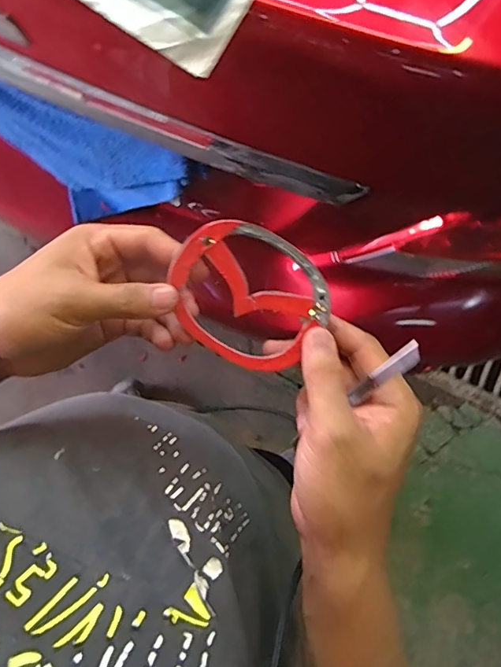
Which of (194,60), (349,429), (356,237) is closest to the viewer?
(349,429)

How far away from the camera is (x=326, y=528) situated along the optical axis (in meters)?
0.27

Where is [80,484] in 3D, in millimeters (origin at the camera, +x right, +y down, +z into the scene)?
(-107, 94, 308)

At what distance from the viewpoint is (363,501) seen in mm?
268

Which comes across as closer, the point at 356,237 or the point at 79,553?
the point at 79,553

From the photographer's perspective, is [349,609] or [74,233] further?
[74,233]

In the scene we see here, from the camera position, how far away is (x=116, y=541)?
288 mm

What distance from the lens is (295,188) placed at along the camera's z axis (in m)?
0.53

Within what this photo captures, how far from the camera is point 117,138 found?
62.6cm

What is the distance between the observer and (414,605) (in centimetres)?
134.9

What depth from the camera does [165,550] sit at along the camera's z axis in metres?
0.29

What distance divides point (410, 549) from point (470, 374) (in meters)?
0.53

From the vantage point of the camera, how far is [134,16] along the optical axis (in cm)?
34.5

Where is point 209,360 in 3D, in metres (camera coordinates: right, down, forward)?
(-0.120, 0.074, 1.417)

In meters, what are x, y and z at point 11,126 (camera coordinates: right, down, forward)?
(-0.362, -0.315, 0.698)

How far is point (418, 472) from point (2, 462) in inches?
48.96

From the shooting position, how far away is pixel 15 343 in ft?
0.95

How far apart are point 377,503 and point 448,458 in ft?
4.15

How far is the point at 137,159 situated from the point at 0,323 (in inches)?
16.79

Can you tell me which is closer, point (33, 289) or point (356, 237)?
point (33, 289)

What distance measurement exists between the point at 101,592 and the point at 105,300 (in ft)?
0.51

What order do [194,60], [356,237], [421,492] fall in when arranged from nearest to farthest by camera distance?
[194,60], [356,237], [421,492]

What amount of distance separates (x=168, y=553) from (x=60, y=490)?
3.03 inches
